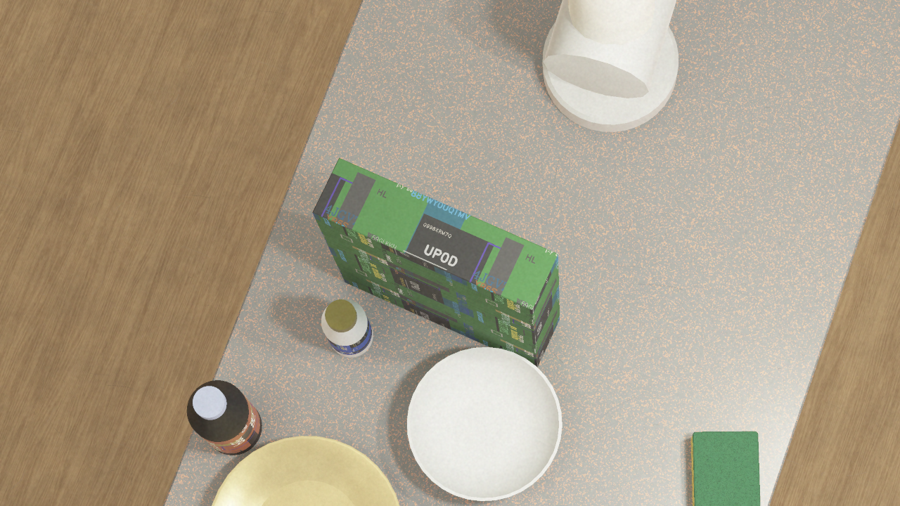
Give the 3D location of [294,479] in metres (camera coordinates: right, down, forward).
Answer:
(-0.154, 0.225, 2.210)

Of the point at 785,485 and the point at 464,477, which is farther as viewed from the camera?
the point at 785,485

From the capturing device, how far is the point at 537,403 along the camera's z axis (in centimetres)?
220.0

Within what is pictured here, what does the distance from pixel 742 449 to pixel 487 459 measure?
0.825ft

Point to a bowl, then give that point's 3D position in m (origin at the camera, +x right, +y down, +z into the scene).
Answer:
(484, 424), at (0.035, 0.170, 2.213)

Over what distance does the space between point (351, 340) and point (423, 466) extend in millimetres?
141

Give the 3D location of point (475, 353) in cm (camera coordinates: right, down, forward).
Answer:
(2.5, 9.9, 219.2)

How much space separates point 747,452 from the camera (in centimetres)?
215.9

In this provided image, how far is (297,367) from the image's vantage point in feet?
7.35

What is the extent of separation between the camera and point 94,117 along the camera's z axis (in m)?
3.29

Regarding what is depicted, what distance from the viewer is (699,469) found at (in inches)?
84.95

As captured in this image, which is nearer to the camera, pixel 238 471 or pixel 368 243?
pixel 368 243

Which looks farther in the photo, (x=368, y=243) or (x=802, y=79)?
(x=802, y=79)

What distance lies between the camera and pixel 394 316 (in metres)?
2.25

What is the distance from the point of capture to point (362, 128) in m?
2.29

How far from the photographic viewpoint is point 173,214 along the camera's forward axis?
325.4 cm

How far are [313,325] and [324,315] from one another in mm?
86

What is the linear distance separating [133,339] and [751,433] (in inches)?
50.93
